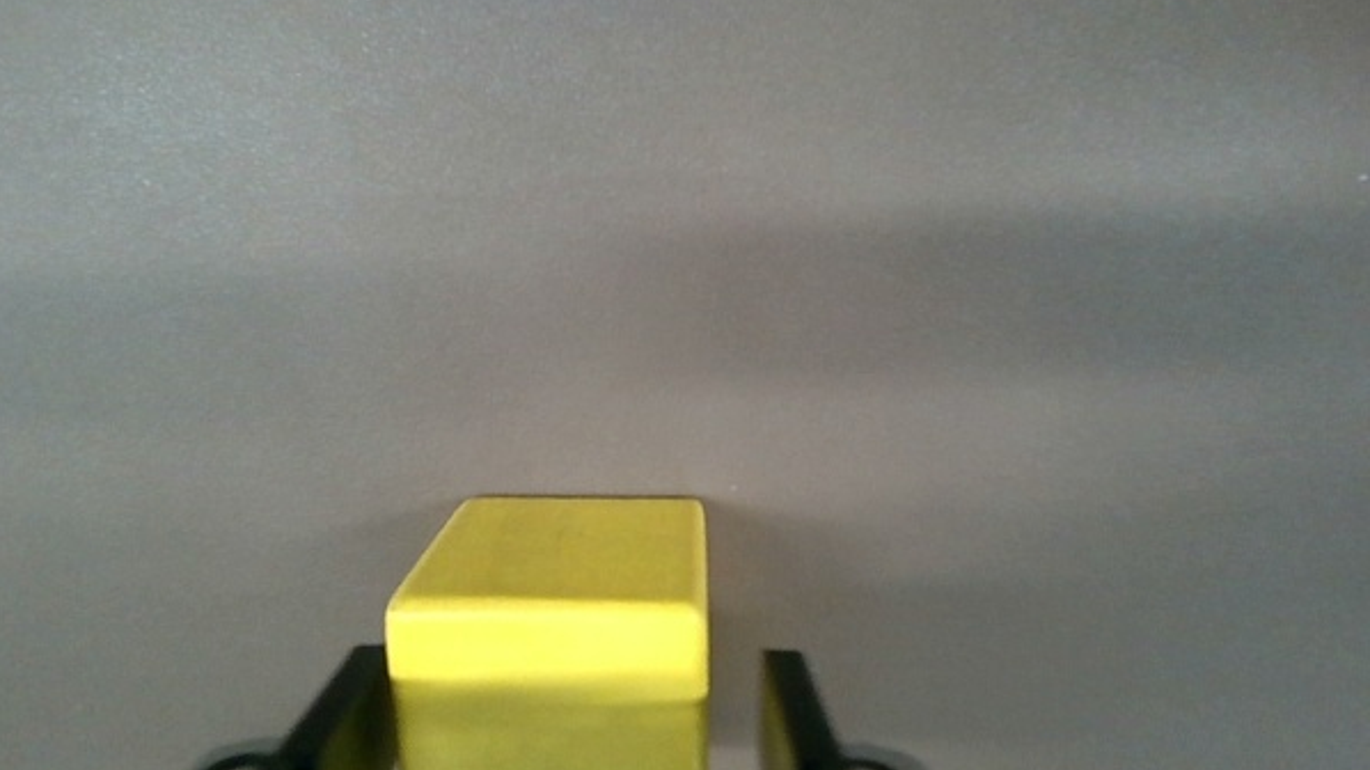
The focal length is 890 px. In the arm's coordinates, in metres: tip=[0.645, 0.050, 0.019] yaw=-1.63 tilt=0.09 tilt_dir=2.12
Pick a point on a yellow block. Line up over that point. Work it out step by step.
Yellow block: at (548, 624)
Where the gripper would land: (584, 693)
Offset right in the image ~ -0.001 m
Offset up in the image ~ 0.027 m
Image right, in the arm's axes = (cos(yaw), sin(yaw)) = (cos(-1.63), sin(-1.63)) = (-0.059, -0.998)
Image up, in the arm's axes = (-sin(yaw), cos(yaw)) = (0.998, -0.059)
Move = offset right * image right + offset up * image up = -0.001 * (-0.059, -0.998) + 0.027 * (0.998, -0.059) = (0.027, -0.001) m
Goal = tip + move = (0.645, 0.050) + (0.027, -0.001) = (0.672, 0.049) m
Length of the move = sqrt(0.027**2 + (-0.001)**2) = 0.027 m
Lined up already (within 0.02 m)? 0.027 >= 0.02, so no
